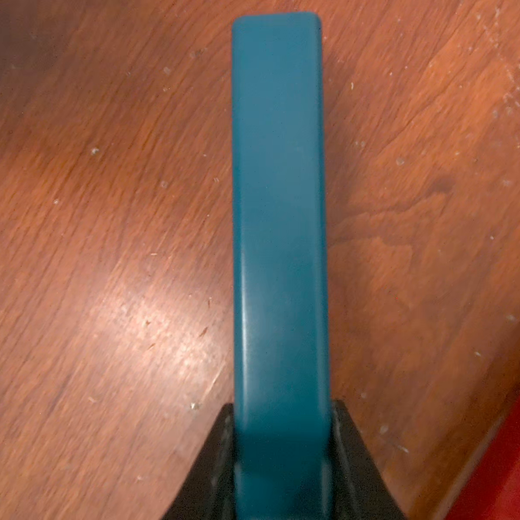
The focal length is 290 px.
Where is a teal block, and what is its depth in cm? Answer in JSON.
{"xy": [277, 216], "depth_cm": 8.4}
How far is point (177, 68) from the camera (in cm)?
12.1
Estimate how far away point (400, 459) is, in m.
0.109
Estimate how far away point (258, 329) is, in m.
0.080
